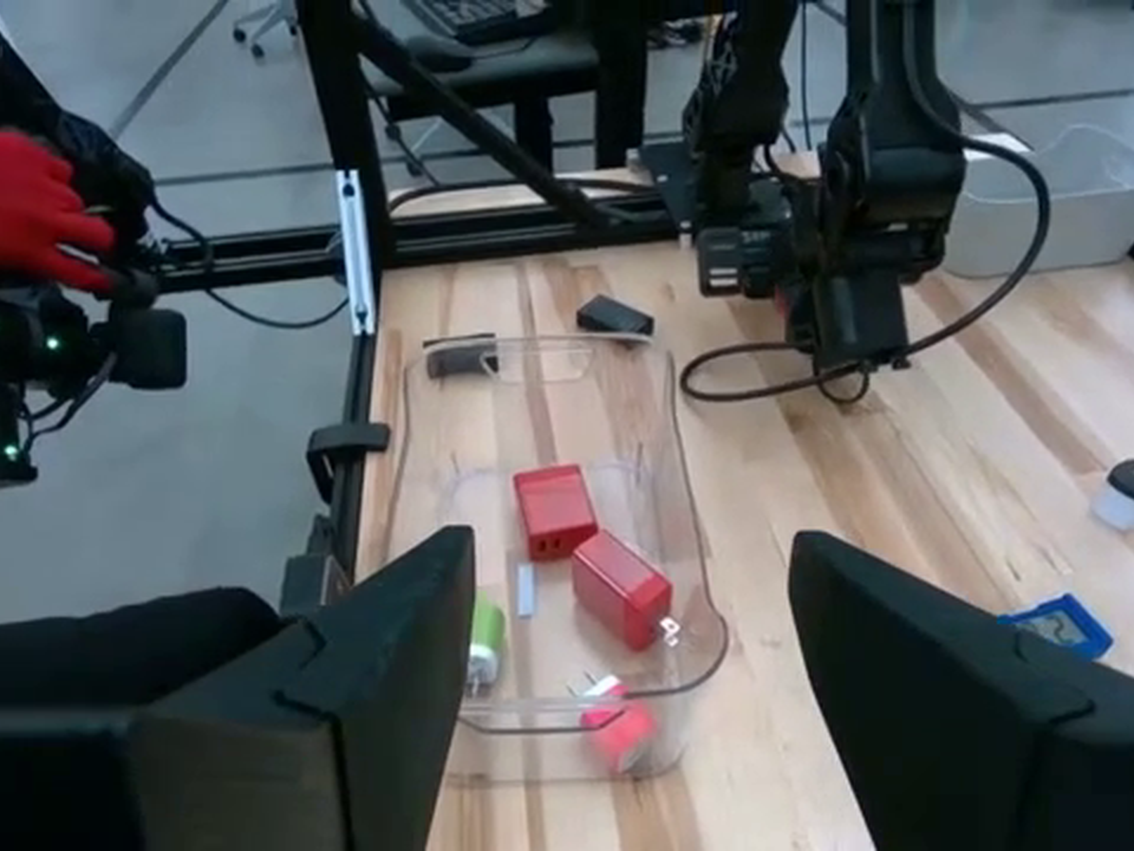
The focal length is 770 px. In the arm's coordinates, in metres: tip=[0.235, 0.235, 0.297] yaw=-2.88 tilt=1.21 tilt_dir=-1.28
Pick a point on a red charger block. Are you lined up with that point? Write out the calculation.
Red charger block: pixel (554, 504)
Spot straight below the gripper: below the image
Error right in the image ≈ -0.036 m
Error up in the image ≈ 0.273 m
Image right, in the arm's axes = (cos(yaw), sin(yaw)) = (cos(-2.88), sin(-2.88)) = (-0.966, -0.259)
Image up, in the arm's axes = (-sin(yaw), cos(yaw)) = (0.259, -0.966)
Move = error right × image right + error up × image up = -0.036 × (-0.966, -0.259) + 0.273 × (0.259, -0.966) = (0.105, -0.254) m
New position = tip + move = (0.235, 0.235) + (0.105, -0.254) = (0.340, -0.019) m
Distance to move = √(0.105² + (-0.254)²) = 0.275 m
Lined up (within 0.02 m)? 0.275 ≥ 0.02, so no
